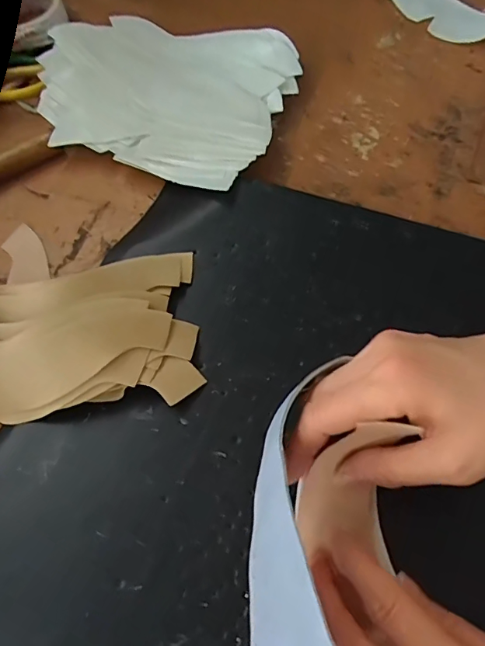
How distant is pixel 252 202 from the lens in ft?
1.211

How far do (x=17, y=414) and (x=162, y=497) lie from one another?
0.108m

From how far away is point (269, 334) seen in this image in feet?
1.034

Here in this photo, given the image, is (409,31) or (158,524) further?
(409,31)

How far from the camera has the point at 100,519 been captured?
0.268 metres

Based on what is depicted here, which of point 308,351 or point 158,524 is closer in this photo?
point 158,524

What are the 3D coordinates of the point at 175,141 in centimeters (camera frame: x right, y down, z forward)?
(-5.9, -16.0, 41.1)

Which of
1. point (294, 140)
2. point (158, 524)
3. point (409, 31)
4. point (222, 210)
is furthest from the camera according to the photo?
point (409, 31)

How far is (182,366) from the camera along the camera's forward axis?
11.84 inches

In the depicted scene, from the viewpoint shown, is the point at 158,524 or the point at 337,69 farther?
the point at 337,69

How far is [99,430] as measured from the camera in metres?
0.293

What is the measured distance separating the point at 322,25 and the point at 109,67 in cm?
23.7

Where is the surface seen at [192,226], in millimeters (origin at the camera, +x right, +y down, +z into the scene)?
(-39, -76, 365)

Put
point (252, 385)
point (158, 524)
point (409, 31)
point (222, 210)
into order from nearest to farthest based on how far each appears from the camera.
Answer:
1. point (158, 524)
2. point (252, 385)
3. point (222, 210)
4. point (409, 31)

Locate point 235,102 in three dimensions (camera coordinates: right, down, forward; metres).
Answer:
(-0.006, -0.203, 0.428)

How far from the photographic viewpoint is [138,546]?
0.260 metres

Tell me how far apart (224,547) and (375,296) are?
18.5 cm

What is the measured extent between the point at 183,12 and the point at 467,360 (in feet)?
1.664

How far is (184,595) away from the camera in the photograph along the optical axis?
0.248 meters

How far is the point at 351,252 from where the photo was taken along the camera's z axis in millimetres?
338

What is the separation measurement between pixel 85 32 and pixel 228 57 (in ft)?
0.486

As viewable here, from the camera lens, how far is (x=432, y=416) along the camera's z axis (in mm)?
207

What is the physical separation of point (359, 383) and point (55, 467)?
0.191 metres
